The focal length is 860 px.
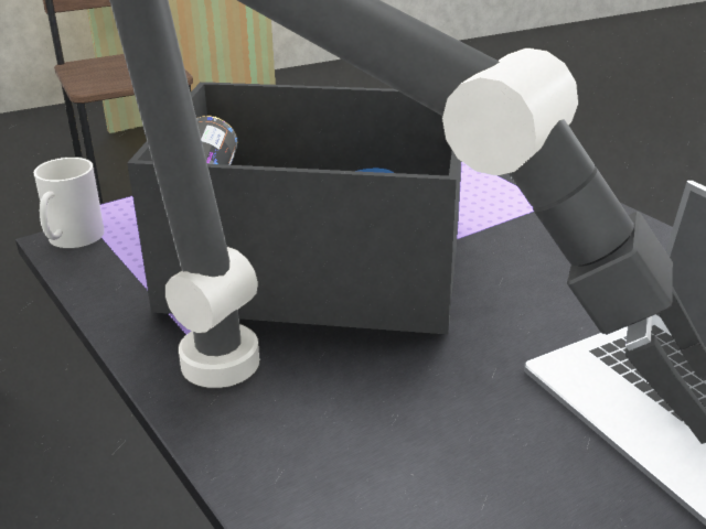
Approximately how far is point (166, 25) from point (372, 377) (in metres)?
0.47

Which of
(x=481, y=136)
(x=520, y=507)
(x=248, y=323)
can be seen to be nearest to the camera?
(x=481, y=136)

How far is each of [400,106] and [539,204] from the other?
658mm

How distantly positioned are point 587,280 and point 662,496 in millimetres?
344

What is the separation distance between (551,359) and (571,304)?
14.9cm

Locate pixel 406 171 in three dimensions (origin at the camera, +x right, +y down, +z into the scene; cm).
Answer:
(8.2, -14.3, 132.5)

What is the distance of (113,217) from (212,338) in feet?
1.58

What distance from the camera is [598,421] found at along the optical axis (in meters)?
0.95

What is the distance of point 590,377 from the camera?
40.09 inches

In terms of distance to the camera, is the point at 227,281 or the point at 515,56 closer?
the point at 515,56

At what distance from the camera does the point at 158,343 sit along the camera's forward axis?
1.11 m

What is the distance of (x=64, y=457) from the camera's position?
211.1 cm

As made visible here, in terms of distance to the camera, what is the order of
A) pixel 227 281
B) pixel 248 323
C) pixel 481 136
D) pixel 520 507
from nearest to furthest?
pixel 481 136
pixel 520 507
pixel 227 281
pixel 248 323

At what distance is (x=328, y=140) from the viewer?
1318 mm

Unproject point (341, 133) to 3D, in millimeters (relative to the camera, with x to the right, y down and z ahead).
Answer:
(-18, -198, 1309)

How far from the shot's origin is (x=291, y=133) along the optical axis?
52.03 inches

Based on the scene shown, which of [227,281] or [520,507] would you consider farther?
[227,281]

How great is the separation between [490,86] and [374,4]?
136 millimetres

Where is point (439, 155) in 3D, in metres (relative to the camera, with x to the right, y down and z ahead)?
(0.131, -0.164, 1.304)

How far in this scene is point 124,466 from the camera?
6.832 feet

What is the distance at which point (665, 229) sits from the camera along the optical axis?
1.35 m

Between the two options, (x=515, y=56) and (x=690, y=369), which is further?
(x=690, y=369)

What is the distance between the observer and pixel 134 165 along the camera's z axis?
3.465 feet
